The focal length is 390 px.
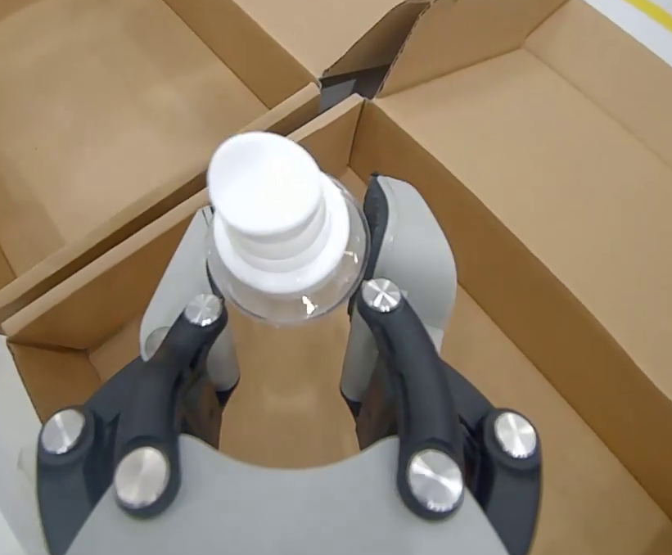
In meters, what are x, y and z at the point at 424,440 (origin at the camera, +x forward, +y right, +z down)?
(0.069, 0.014, 0.026)

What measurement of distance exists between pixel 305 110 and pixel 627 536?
294 mm

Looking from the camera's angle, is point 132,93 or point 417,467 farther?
point 132,93

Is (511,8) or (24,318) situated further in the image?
(511,8)

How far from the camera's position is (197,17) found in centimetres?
26.2

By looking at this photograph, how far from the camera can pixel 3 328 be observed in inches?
6.37

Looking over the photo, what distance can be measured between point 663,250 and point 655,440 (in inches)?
4.15

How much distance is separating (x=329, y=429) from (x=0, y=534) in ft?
0.597

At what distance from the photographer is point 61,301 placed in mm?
170

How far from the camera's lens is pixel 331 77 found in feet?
0.687

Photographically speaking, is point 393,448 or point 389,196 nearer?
point 393,448

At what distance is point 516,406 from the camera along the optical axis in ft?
0.799

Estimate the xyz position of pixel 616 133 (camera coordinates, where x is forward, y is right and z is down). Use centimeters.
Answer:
(29.5, 21.6, -10.8)

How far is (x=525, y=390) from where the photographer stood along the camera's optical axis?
0.246 metres

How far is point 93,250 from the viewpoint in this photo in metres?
0.179

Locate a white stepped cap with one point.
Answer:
(272,218)

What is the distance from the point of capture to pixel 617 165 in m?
0.268

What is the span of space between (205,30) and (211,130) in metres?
0.085
